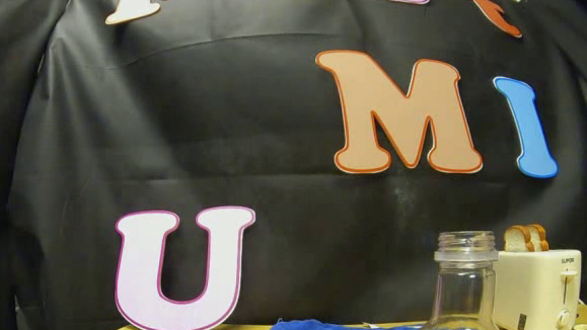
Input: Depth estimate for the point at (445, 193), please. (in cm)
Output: 69.6cm
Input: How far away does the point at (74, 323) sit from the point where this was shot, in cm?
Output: 59.5cm
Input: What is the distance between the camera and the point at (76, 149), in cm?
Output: 73.7cm
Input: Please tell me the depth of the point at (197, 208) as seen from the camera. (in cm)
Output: 70.0cm
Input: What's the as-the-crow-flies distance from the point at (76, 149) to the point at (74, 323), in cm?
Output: 54.4cm
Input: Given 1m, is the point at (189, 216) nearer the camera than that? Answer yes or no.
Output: yes
